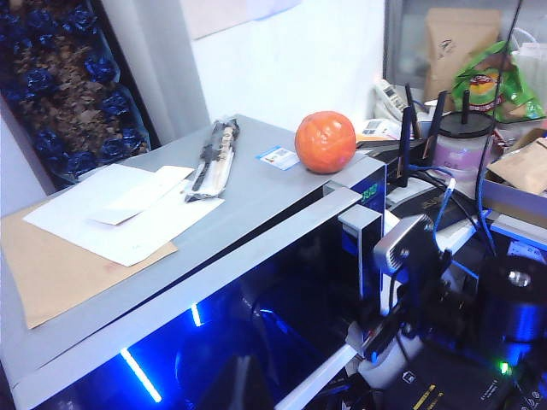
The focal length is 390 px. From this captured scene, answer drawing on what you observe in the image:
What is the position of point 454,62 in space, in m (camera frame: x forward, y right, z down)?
(1.010, 0.449, -0.371)

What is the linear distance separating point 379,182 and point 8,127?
67.8 cm

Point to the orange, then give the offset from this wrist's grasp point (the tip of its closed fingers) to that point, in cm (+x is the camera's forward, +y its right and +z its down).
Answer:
(325,142), offset (35.5, 6.1, -11.2)

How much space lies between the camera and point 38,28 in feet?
2.11

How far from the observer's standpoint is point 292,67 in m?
0.90

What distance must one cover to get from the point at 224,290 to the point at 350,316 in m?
0.17

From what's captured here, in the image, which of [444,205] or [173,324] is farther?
[444,205]

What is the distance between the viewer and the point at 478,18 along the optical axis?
3.067ft

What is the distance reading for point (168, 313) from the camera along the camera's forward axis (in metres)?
0.34

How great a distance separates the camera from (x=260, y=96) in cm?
87.1

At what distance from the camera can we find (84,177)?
68.4 centimetres

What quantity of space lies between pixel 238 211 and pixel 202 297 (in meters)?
0.13

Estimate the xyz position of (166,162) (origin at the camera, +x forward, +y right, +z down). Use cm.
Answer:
(57.4, -16.9, -6.4)

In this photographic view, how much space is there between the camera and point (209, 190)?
0.48m

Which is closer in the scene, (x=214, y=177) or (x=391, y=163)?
(x=214, y=177)

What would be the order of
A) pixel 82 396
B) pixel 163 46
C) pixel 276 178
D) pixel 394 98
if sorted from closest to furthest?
pixel 82 396 < pixel 276 178 < pixel 163 46 < pixel 394 98

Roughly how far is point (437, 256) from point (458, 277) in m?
0.49

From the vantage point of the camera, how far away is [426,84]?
3.664ft
